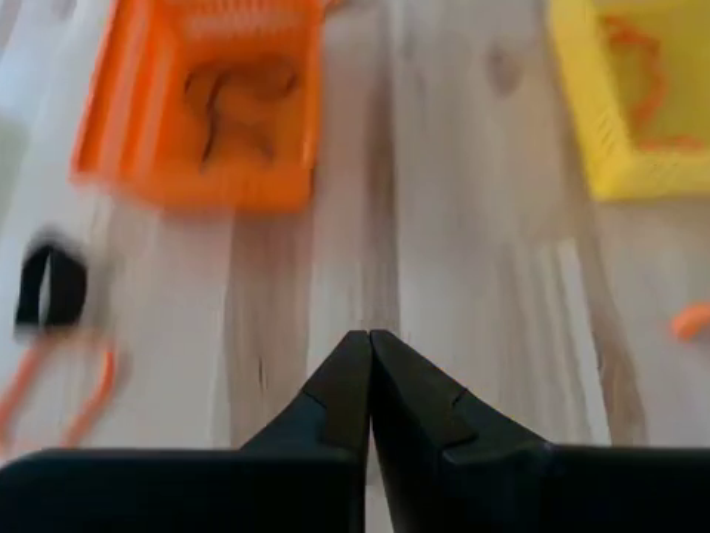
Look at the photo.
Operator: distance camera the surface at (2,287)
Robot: 24.9 cm
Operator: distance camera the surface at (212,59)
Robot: 29.6 cm
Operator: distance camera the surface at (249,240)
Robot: 25.2 cm
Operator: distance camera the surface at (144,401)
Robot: 22.3 cm
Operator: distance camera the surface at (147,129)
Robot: 26.2 cm
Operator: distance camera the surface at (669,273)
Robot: 23.4 cm
